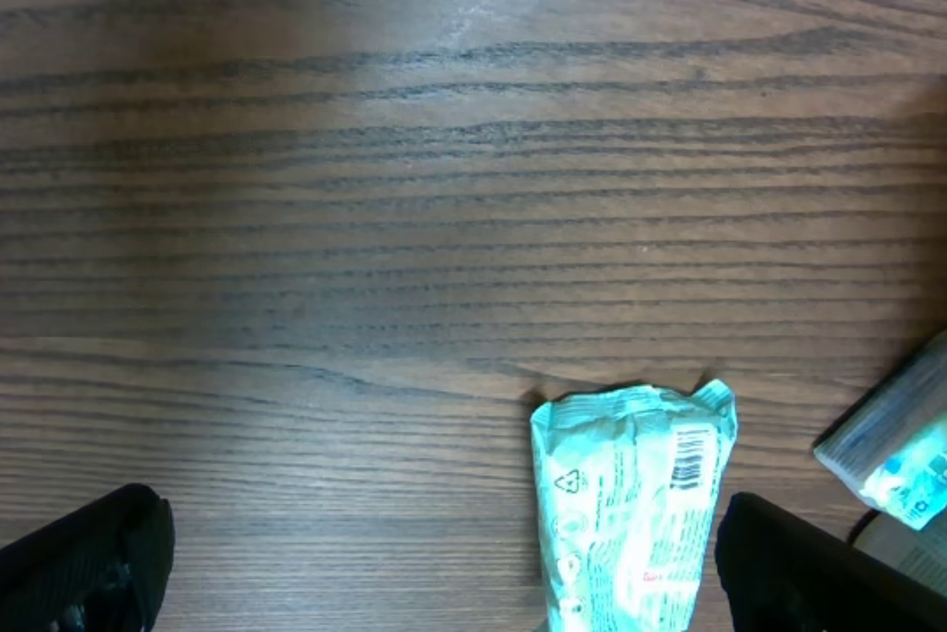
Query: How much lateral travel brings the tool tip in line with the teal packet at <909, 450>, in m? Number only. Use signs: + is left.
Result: -0.183
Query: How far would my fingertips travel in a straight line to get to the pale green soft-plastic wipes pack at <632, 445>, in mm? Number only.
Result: 127
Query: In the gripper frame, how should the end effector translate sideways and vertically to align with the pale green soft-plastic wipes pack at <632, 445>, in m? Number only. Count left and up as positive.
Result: -0.070, -0.056
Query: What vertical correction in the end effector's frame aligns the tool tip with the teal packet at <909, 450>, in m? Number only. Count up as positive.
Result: -0.070
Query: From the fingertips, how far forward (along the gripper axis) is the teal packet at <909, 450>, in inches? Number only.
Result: 4.0
